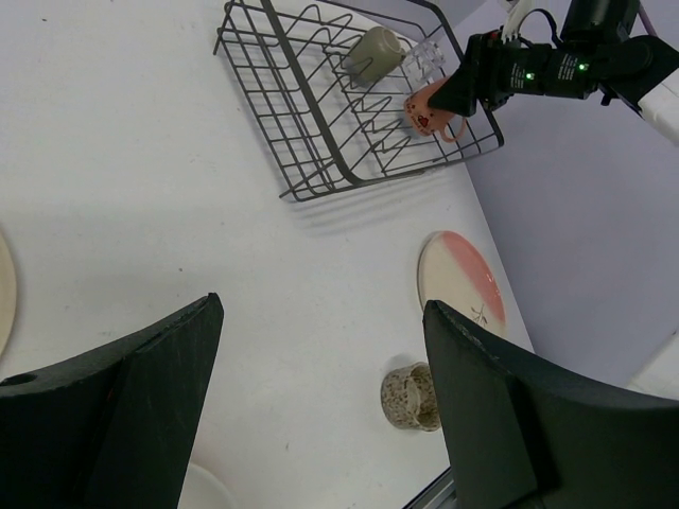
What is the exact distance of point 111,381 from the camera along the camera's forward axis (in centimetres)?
7.9

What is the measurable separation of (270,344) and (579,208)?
1.970 ft

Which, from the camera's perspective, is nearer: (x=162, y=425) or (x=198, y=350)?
(x=162, y=425)

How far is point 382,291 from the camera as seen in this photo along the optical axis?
1.691ft

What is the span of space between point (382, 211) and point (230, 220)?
9.38 inches

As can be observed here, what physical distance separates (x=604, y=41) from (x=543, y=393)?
537mm

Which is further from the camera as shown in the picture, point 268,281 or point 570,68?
point 570,68

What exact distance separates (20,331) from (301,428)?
9.17 inches

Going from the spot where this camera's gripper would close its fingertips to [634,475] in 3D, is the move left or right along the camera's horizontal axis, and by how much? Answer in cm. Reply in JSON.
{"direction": "right", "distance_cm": 4.1}

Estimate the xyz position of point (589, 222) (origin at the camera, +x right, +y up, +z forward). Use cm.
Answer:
(42.7, 6.0, 70.0)

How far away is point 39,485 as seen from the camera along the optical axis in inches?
2.54

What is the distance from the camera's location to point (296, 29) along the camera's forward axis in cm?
56.6

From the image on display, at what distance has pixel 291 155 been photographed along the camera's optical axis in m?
0.480

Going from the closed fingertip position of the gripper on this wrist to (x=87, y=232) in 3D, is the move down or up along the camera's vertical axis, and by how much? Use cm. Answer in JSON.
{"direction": "up", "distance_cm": 3.6}

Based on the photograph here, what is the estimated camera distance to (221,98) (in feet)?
1.445

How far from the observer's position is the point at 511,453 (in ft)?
0.247

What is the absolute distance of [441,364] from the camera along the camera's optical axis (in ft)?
0.417

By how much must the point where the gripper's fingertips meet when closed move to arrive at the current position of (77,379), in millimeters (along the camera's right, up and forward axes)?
(-41, -4, -75)

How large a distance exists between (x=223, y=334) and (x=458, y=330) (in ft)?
0.927

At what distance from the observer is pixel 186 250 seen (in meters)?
0.359

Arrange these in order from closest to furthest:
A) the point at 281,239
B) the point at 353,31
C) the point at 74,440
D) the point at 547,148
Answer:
the point at 74,440 → the point at 281,239 → the point at 353,31 → the point at 547,148

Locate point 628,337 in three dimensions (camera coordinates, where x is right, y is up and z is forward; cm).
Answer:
(48.1, -13.3, 68.0)

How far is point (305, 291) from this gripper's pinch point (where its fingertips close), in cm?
28.5

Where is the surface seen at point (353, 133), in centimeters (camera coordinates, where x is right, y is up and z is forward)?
(2.2, 16.9, 56.6)

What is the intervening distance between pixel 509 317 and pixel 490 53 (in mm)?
428

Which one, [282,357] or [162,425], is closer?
[162,425]

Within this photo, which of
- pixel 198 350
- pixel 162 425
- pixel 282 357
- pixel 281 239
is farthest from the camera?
pixel 281 239
